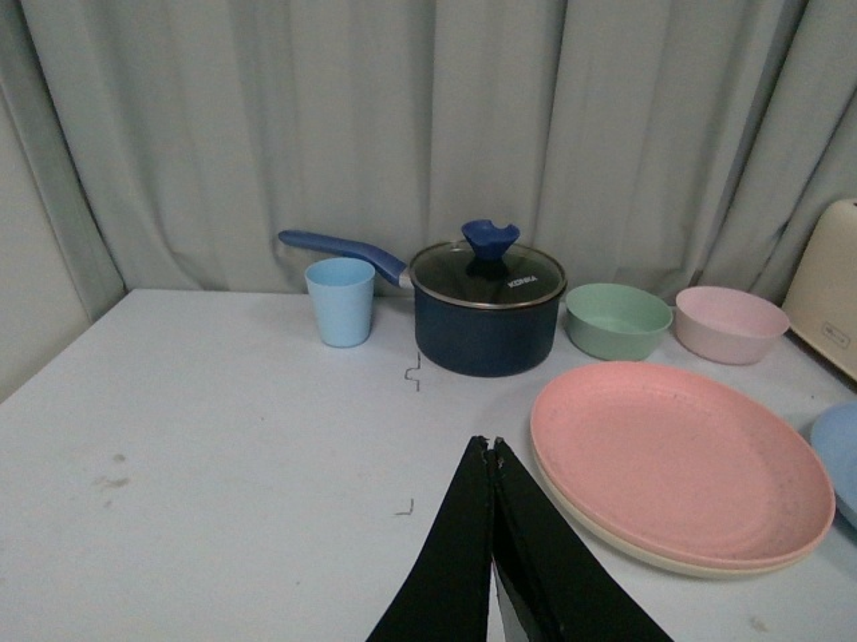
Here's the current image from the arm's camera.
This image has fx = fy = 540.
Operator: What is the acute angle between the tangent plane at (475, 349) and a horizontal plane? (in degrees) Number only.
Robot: 83
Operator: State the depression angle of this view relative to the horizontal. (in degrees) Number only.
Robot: 30
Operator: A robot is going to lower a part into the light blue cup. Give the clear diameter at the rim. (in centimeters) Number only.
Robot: 7
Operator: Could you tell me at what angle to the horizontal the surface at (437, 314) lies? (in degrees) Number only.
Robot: 83
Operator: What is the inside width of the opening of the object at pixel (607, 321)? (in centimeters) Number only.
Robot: 11
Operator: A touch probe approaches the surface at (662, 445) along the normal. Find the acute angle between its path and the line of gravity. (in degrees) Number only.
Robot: 1
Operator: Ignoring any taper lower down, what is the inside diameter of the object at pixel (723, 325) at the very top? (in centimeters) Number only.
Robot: 12
